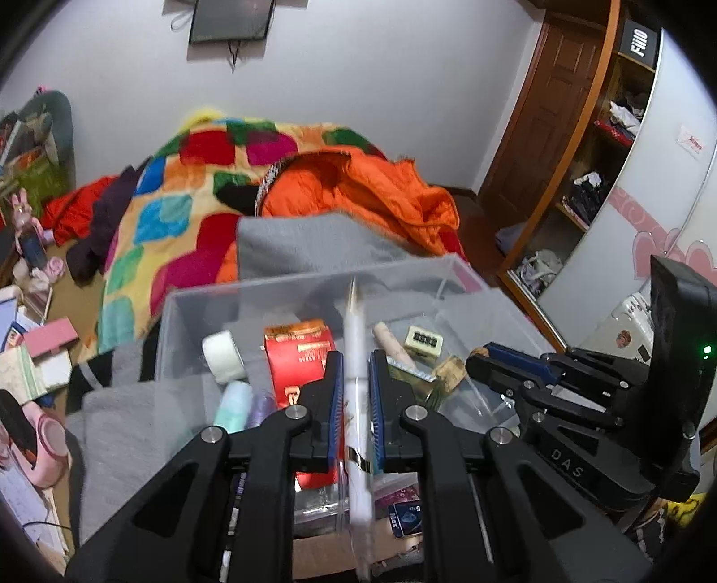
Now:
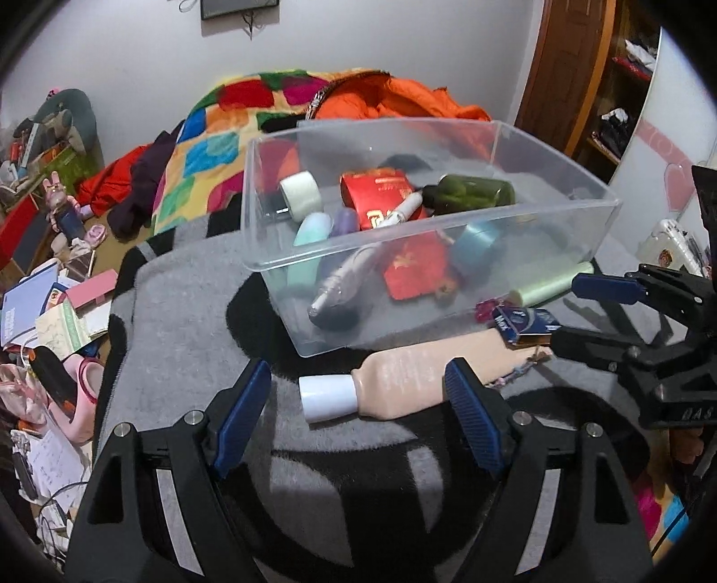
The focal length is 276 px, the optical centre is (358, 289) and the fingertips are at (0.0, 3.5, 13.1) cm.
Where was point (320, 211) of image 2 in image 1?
[242, 380]
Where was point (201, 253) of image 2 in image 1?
[136, 402]
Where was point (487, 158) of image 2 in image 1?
[434, 290]
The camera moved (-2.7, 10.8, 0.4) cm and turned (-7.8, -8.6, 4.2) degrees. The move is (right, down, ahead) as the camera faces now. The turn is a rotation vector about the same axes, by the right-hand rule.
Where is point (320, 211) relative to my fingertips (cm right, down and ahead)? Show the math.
Match in image 1: (242, 380)
Lens distortion: too large to triangulate
Depth by eye ≈ 20.6 cm
Right of the camera ≈ -3.0 cm
Down from the camera ≈ -6.1 cm
Offset = (right, down, depth) - fingertips = (-3.0, -6.1, 20.6) - (0.0, 3.5, 13.1) = (-3.0, -9.6, 7.5) cm
Would closing now pinch that exact spot? no
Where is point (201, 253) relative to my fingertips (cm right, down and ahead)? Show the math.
Match in image 1: (136, 402)
Lens distortion: too large to triangulate
Depth by eye ≈ 19.0 cm
Right of the camera ≈ -12.4 cm
Down from the camera ≈ -2.8 cm
Offset = (right, down, depth) - fingertips = (-12.4, -2.8, 19.0) - (0.0, 3.5, 13.1) = (-12.4, -6.3, 5.9) cm
Would closing now pinch that exact spot? no
